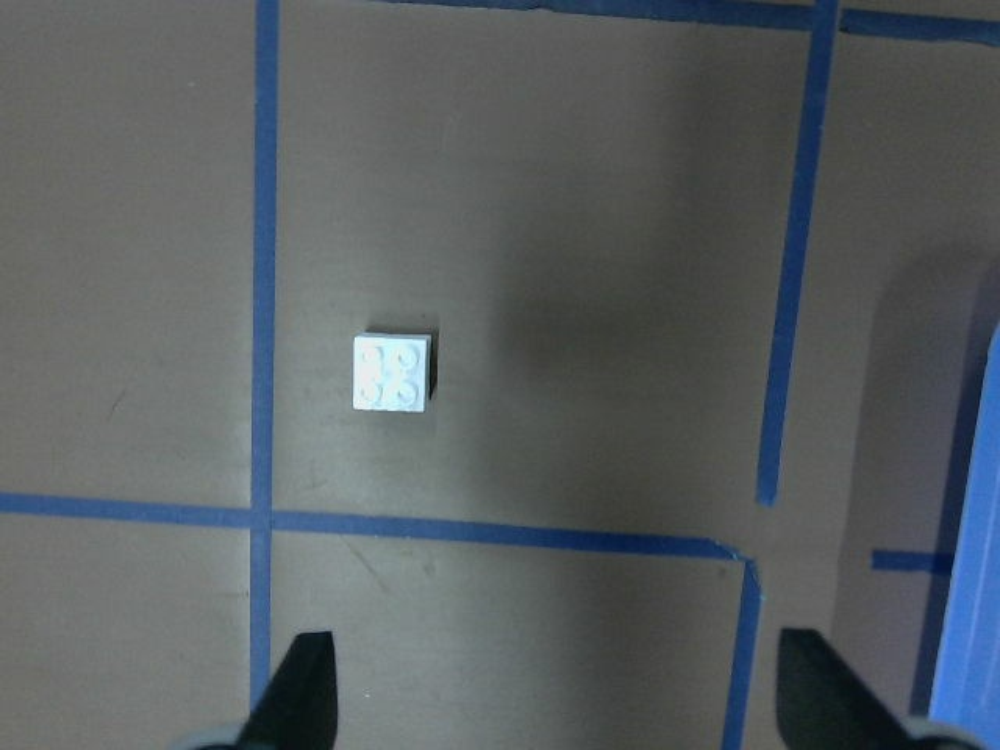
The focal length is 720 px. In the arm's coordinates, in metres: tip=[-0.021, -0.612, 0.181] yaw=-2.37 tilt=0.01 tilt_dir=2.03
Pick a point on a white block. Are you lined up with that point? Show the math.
White block: at (391, 360)
Spot straight below the gripper: (534, 450)
Error right in the image ≈ -0.062 m
Error up in the image ≈ 0.047 m
Image right, in the arm's axes = (cos(yaw), sin(yaw)) = (cos(-2.37), sin(-2.37)) = (-0.717, -0.697)
Image up, in the arm's axes = (-sin(yaw), cos(yaw)) = (0.697, -0.717)
Move = error right * image right + error up * image up = -0.062 * (-0.717, -0.697) + 0.047 * (0.697, -0.717) = (0.077, 0.010) m
Target = tip + move = (-0.021, -0.612) + (0.077, 0.010) = (0.056, -0.602) m
Length of the move = sqrt(0.077^2 + 0.010^2) = 0.078 m
Lined up (within 0.02 m)? 0.078 >= 0.02, so no
